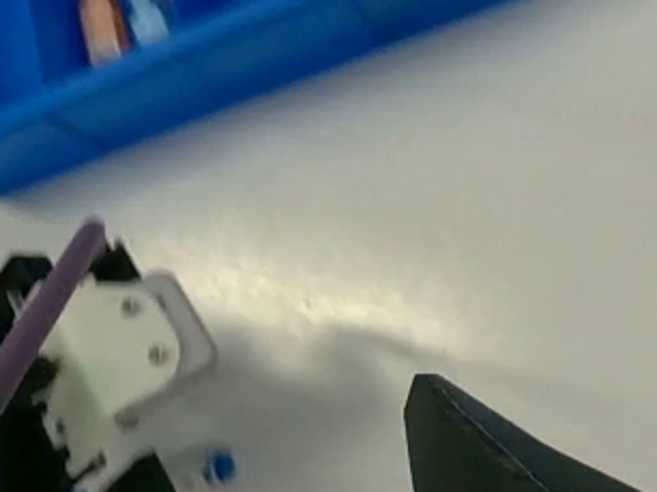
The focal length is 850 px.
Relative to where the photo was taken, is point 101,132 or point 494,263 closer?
point 494,263

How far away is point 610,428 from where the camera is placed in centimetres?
37.9

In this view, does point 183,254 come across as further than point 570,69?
Yes

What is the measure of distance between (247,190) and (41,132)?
4.41 inches

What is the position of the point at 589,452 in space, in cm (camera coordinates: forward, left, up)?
(38.0, -11.3, -9.1)

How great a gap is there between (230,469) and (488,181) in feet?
0.622

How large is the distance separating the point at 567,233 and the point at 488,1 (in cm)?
11.9

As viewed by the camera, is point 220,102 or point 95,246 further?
point 220,102

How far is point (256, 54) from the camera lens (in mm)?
413

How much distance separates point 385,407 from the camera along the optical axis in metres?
0.409

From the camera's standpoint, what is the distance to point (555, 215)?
0.403 meters

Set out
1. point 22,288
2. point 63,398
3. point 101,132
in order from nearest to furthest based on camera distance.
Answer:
point 63,398 < point 22,288 < point 101,132

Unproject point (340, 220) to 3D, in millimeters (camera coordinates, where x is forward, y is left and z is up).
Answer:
(433, -5, 13)

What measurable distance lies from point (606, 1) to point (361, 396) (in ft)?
0.717

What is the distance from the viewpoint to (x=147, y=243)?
46.3cm

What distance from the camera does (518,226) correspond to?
40.7 centimetres

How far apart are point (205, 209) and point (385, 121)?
107mm

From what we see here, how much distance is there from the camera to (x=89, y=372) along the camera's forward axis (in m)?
0.270

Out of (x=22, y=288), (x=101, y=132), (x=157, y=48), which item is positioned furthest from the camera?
(x=101, y=132)

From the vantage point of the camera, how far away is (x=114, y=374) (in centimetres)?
26.8

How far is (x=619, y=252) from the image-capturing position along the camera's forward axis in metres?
0.392

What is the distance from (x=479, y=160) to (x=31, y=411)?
0.241 meters

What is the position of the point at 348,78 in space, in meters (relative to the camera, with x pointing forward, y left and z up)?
(0.446, -0.009, 0.087)
